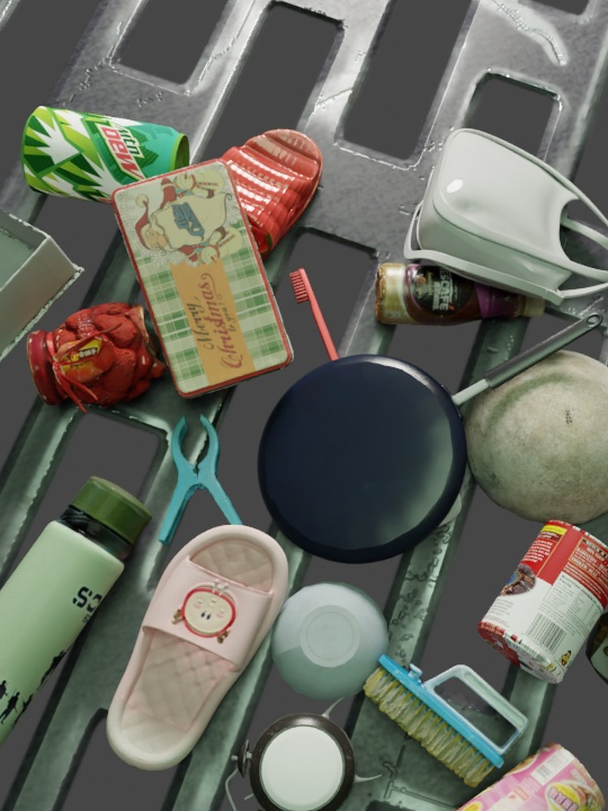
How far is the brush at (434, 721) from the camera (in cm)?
89.6
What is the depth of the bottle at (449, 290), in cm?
101.8
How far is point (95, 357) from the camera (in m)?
0.895
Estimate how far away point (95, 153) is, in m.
0.971
